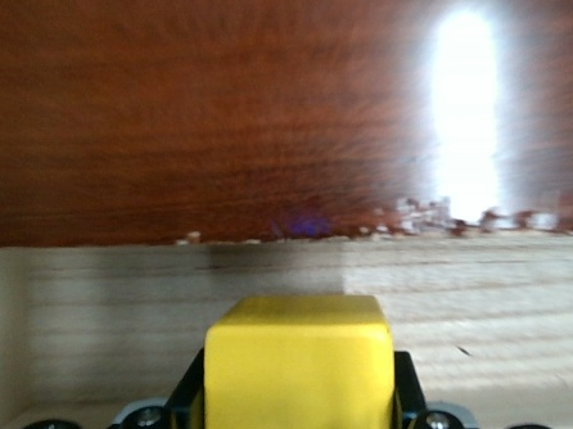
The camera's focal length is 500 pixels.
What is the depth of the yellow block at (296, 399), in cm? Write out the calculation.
Actual span ~ 5.0 cm
Edge pixels: (206, 399), (391, 399)
Span in the image = 391 - 206 = 185 px
Distance from the camera = focal length * actual span / span in the image = 500 * 5.0 / 185 = 13.5 cm
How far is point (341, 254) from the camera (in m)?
0.219
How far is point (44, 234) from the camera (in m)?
0.130
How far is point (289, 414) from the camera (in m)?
0.134
